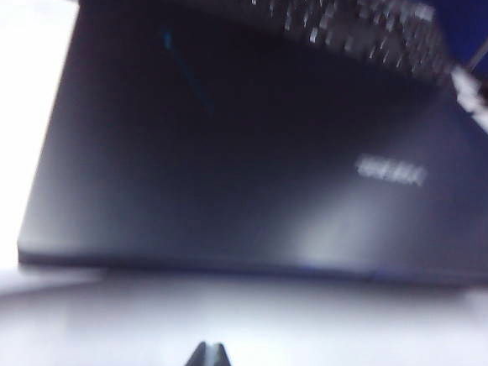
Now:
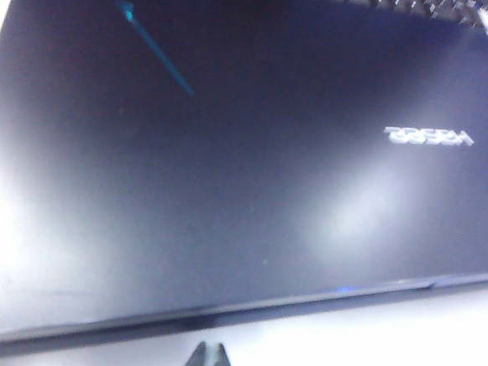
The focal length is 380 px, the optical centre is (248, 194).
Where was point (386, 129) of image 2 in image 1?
[357, 163]
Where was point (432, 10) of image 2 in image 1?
[413, 71]
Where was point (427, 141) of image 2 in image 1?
[387, 176]
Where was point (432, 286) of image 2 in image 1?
[374, 277]
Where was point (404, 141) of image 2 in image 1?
[369, 175]
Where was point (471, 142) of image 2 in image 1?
[421, 182]
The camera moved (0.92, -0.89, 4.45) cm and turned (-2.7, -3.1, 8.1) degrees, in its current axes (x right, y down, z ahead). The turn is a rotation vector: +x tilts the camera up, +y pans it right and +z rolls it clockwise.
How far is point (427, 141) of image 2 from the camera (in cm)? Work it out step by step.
In image 1: (387, 176)
Lens distortion: small
Without the rotation = (387, 176) rotated by (2.7, 3.1, -8.1) degrees = (406, 136)
Parallax in x = 406 − 427 = -21 px
Pixels from centre = 406 − 248 = 158 px
Depth = (focal length × move right − pixels from centre × move ahead) ÷ parallax = (380 × 0.92 − 158 × 4.45) ÷ (-21) = (349.6 − 703.1) ÷ (-21) = -353.5 ÷ (-21) = 16.8 cm
